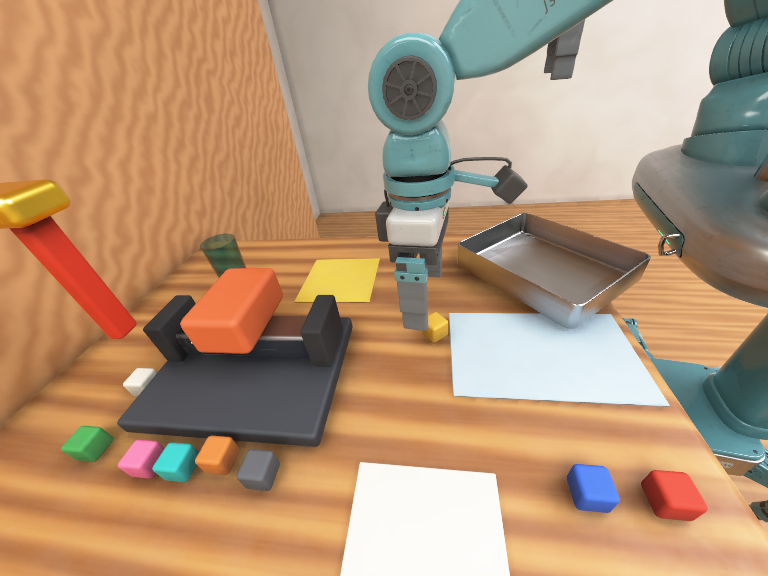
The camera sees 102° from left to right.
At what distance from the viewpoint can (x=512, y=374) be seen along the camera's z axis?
1.226ft

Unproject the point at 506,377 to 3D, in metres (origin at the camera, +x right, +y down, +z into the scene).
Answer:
(0.145, 0.106, 0.371)

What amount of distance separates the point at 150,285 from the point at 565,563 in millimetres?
724

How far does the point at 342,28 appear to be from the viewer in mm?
1939

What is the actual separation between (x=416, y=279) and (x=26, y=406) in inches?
21.37

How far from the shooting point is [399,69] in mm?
229

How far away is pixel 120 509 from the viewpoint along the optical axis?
30.4 centimetres

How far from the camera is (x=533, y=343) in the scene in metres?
0.41

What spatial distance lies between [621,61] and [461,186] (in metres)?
1.14

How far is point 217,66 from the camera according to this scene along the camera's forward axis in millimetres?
795

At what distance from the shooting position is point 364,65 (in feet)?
6.70

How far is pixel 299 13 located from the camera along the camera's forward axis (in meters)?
1.92

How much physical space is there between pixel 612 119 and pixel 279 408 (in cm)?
265.5

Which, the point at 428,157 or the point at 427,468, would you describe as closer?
the point at 428,157

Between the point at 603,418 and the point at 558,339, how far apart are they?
0.11m

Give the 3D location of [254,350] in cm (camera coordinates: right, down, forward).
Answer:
(-16.5, 8.0, 40.1)

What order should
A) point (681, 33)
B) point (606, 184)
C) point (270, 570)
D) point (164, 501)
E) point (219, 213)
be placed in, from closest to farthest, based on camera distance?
point (270, 570) → point (164, 501) → point (219, 213) → point (681, 33) → point (606, 184)

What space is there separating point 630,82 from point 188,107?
245.9cm

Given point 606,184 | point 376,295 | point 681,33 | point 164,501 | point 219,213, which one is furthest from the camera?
point 606,184

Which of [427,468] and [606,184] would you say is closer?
[427,468]

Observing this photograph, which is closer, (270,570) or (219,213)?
(270,570)

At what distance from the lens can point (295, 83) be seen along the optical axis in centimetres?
215.3

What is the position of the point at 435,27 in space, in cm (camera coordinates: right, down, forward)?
(30.9, -156.1, 188.2)
